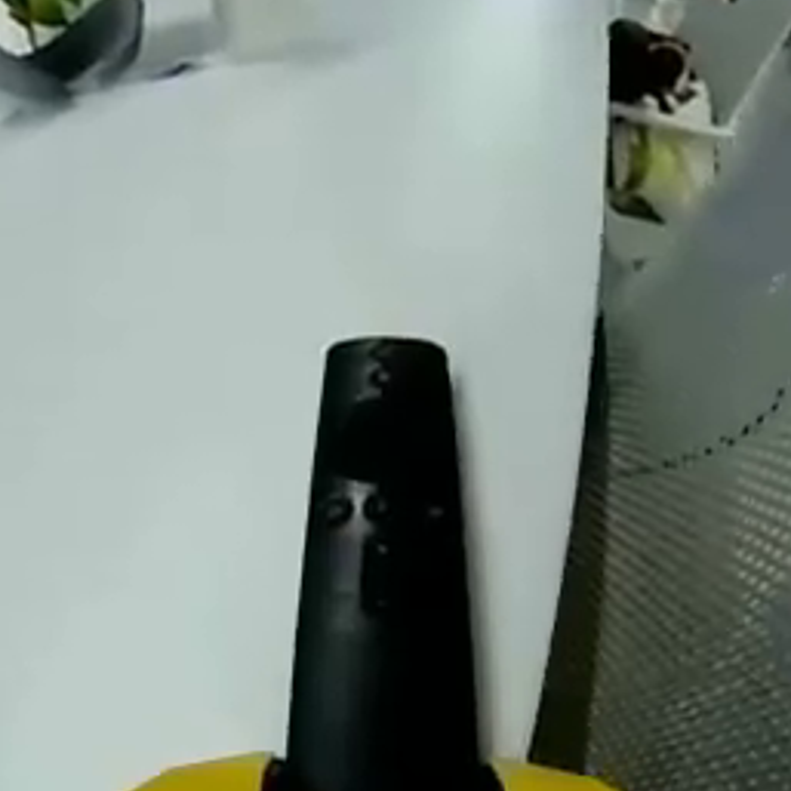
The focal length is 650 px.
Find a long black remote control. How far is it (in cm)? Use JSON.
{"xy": [380, 783], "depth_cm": 10.5}
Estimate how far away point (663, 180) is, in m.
0.939
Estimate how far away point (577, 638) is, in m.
0.173
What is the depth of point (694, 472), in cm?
16.2
